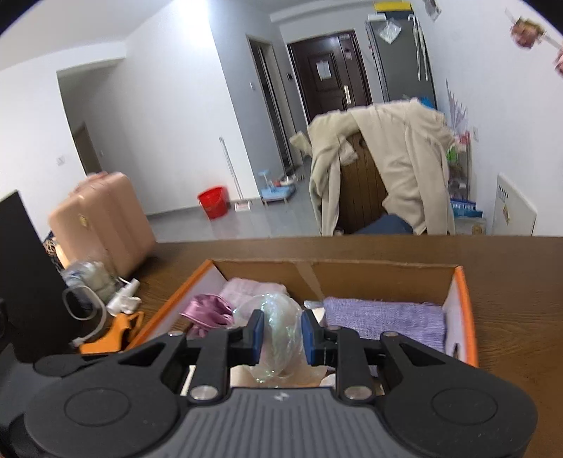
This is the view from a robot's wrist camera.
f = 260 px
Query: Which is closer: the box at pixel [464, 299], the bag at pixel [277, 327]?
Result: The bag.
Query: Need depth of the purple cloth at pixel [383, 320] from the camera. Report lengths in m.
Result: 0.245 m.
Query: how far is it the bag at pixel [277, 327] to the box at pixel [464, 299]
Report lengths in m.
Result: 0.177 m.
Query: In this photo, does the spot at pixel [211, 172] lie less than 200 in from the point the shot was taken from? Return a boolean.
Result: True
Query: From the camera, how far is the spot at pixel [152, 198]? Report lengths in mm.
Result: 3405 mm.
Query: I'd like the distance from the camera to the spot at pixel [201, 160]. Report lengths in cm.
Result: 278.5 cm.
